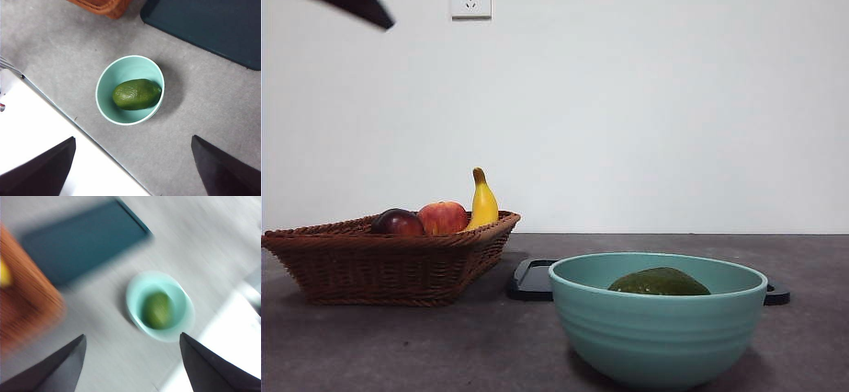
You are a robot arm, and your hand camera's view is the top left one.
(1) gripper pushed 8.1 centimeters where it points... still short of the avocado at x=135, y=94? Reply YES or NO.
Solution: YES
